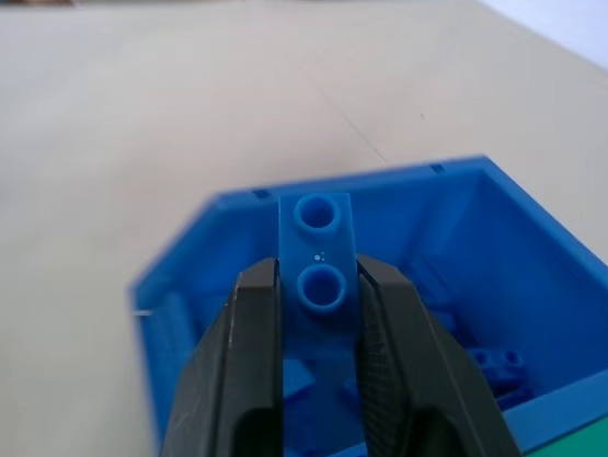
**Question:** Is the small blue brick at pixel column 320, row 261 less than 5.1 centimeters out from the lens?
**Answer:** no

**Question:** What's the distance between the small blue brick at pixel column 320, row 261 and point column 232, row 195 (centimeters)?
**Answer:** About 8.2 centimeters apart.

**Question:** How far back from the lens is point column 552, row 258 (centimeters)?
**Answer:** Estimated at 17.7 centimeters.

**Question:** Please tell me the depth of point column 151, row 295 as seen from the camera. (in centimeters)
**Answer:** Point column 151, row 295 sits about 15.9 centimeters away.

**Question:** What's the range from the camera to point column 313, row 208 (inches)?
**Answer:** I'd say 3.7 inches.

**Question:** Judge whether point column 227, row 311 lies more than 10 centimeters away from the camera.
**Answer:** no

